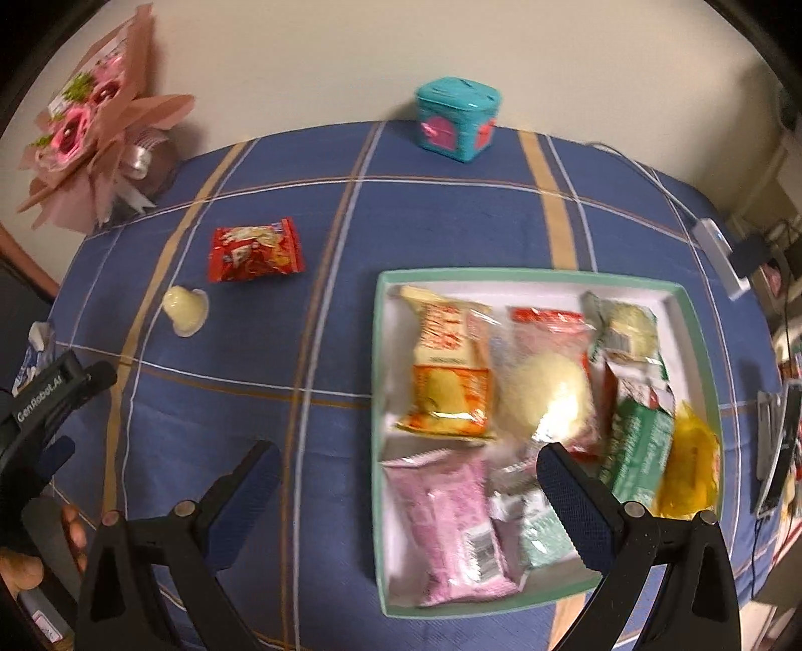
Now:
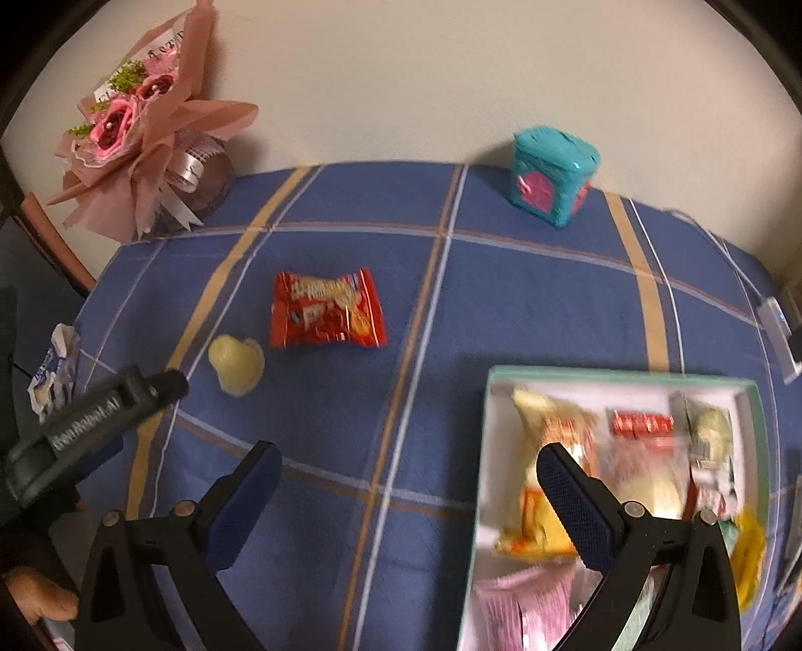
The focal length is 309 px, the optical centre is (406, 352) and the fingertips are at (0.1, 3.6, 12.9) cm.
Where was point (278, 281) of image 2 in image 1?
[215, 236]
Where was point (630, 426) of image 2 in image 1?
[533, 320]
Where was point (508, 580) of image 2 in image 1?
[414, 459]
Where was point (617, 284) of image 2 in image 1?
[520, 203]
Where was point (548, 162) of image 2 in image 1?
[446, 106]
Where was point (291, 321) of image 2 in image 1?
[224, 261]
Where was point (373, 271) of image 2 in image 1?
[294, 217]
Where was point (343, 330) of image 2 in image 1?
[267, 264]
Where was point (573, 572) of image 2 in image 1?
[483, 455]
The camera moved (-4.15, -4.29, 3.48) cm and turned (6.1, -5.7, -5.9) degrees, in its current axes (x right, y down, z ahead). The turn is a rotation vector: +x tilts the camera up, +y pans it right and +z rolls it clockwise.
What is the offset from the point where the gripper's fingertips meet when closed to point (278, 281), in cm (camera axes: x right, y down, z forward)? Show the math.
In image 1: (215, 236)
Lens distortion: too large to triangulate
Estimated depth ≈ 21.7 cm
Right of the camera ≈ -9.7 cm
Down from the camera ≈ -5.5 cm
Offset = (right, down, depth) - fingertips = (-9.7, -5.5, 21.7) - (0.1, 3.6, 12.9) = (-9.8, -9.1, 8.8) cm
Between the fingers? no
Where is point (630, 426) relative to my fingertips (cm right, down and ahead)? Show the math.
In image 1: (533, 320)
Lens distortion: too large to triangulate
Estimated depth ≈ 17.1 cm
Right of the camera ≈ 15.9 cm
Down from the camera ≈ 5.2 cm
Offset = (right, down, depth) - fingertips = (15.9, 5.2, 17.1) - (0.1, 3.6, 12.9) = (15.8, 1.6, 4.2) cm
Between the fingers? no
